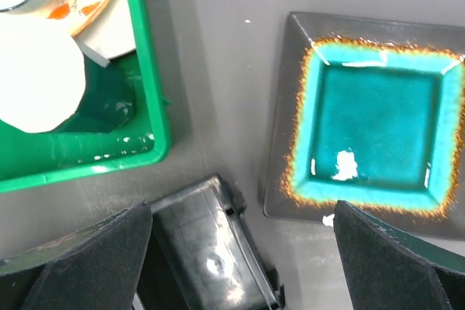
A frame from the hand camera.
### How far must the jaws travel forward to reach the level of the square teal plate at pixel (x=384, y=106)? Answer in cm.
16.7 centimeters

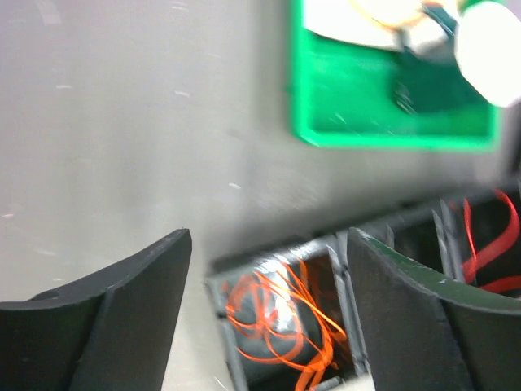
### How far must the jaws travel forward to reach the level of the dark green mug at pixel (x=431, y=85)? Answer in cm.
20.7 centimeters

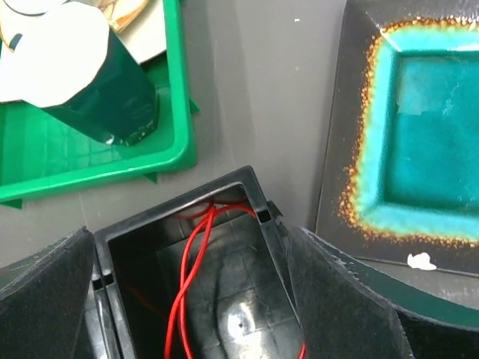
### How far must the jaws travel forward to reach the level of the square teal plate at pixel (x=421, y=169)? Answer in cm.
10.4 centimeters

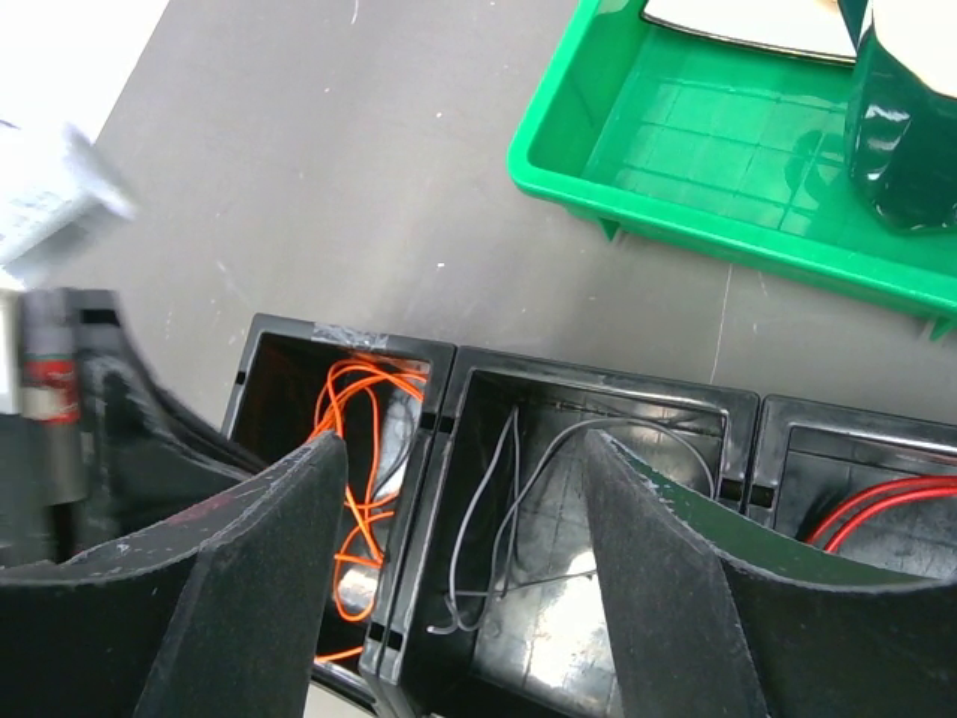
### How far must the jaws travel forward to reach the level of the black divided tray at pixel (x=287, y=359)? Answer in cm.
12.2 centimeters

